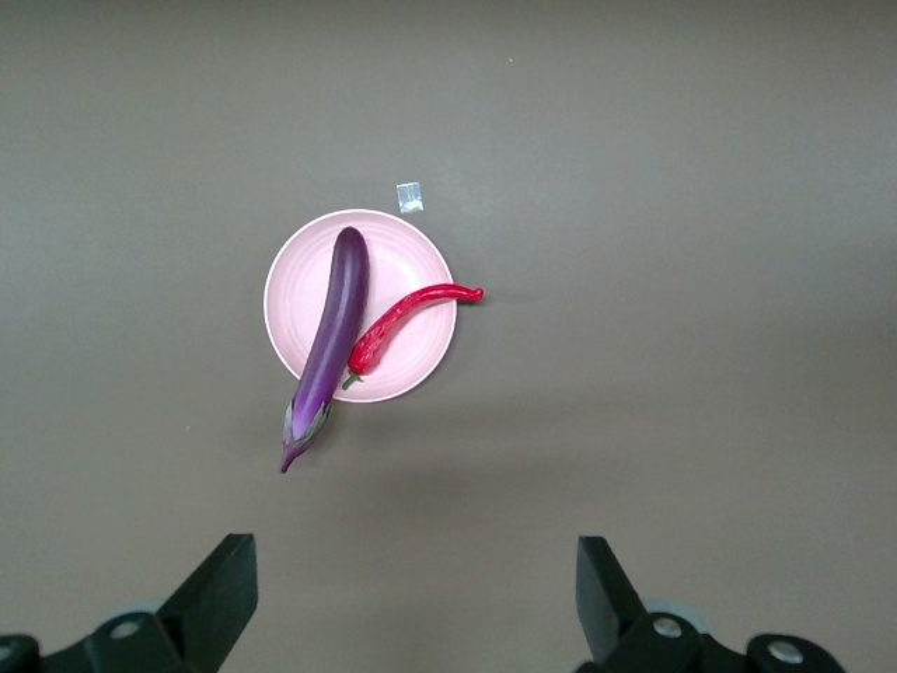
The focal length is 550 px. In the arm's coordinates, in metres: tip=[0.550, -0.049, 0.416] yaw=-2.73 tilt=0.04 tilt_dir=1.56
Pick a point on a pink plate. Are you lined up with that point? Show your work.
Pink plate: at (419, 262)
Going straight down, the gripper lands at: (450, 350)
Error right in the image ≈ -0.030 m
Error up in the image ≈ 0.094 m
Image right, in the arm's axes = (cos(yaw), sin(yaw)) = (cos(-2.73), sin(-2.73)) = (-0.916, -0.400)
Image up, in the arm's axes = (-sin(yaw), cos(yaw)) = (0.400, -0.916)
Move = error right × image right + error up × image up = -0.030 × (-0.916, -0.400) + 0.094 × (0.400, -0.916) = (0.065, -0.074) m
Target = tip + move = (0.550, -0.049) + (0.065, -0.074) = (0.615, -0.123) m
Distance to move = √(0.065² + (-0.074)²) = 0.098 m
Lined up (within 0.02 m)? 0.098 ≥ 0.02, so no
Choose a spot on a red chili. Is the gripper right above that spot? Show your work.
Red chili: at (407, 314)
Going straight down, the gripper lands at: (450, 350)
Error right in the image ≈ -0.043 m
Error up in the image ≈ 0.042 m
Image right, in the arm's axes = (cos(yaw), sin(yaw)) = (cos(-2.73), sin(-2.73)) = (-0.916, -0.400)
Image up, in the arm's axes = (-sin(yaw), cos(yaw)) = (0.400, -0.916)
Move = error right × image right + error up × image up = -0.043 × (-0.916, -0.400) + 0.042 × (0.400, -0.916) = (0.056, -0.021) m
Target = tip + move = (0.550, -0.049) + (0.056, -0.021) = (0.606, -0.070) m
Distance to move = √(0.056² + (-0.021)²) = 0.060 m
Lined up (within 0.02 m)? 0.060 ≥ 0.02, so no
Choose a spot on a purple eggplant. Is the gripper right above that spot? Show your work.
Purple eggplant: at (325, 351)
Going straight down, the gripper lands at: (450, 350)
Error right in the image ≈ -0.120 m
Error up in the image ≈ 0.009 m
Image right, in the arm's axes = (cos(yaw), sin(yaw)) = (cos(-2.73), sin(-2.73)) = (-0.916, -0.400)
Image up, in the arm's axes = (-sin(yaw), cos(yaw)) = (0.400, -0.916)
Move = error right × image right + error up × image up = -0.120 × (-0.916, -0.400) + 0.009 × (0.400, -0.916) = (0.114, 0.040) m
Target = tip + move = (0.550, -0.049) + (0.114, 0.040) = (0.664, -0.009) m
Distance to move = √(0.114² + 0.040²) = 0.121 m
Lined up (within 0.02 m)? 0.121 ≥ 0.02, so no
